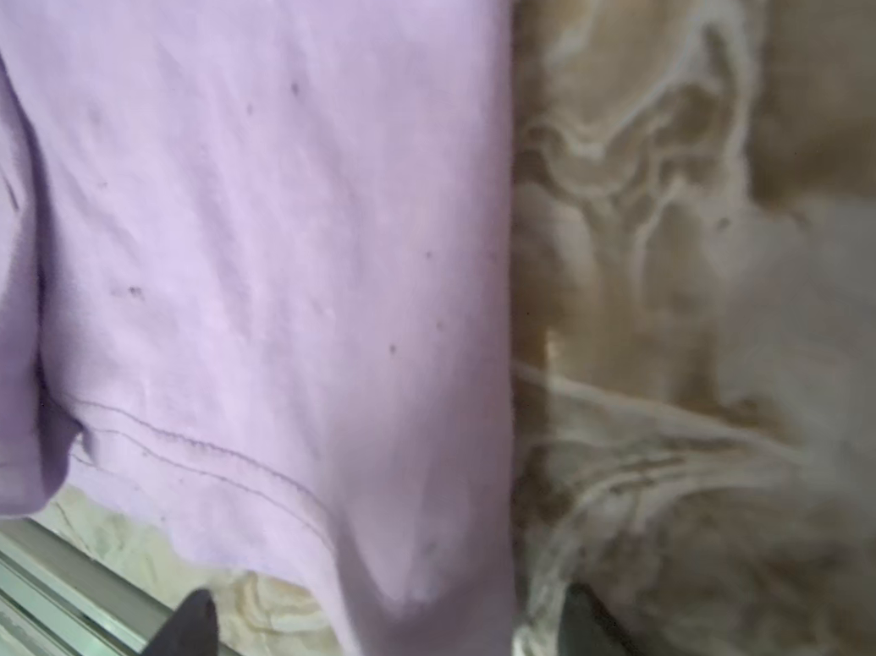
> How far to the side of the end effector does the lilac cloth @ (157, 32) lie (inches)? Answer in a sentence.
I'd say 1.5 inches to the left.
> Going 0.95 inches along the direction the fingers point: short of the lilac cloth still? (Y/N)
Y
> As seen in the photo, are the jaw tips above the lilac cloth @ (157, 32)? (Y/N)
N.
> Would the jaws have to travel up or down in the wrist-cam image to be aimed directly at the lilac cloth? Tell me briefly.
Up, in its own frame.
